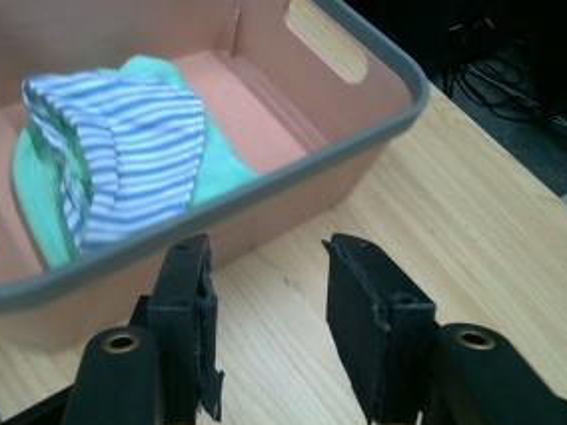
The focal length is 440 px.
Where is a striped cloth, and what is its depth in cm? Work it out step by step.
Position in the image: (116, 120)
Edge pixels: (60, 163), (202, 114)
Size in pixels = √((202 − 60)² + (163 − 114)²) = 150 px
Real size ≈ 9.1 cm
Distance = focal length × real size / size in pixels = 440 × 9.1 / 150 = 26.7 cm
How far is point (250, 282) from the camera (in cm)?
26.1
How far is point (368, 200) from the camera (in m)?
0.312
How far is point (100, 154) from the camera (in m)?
0.246
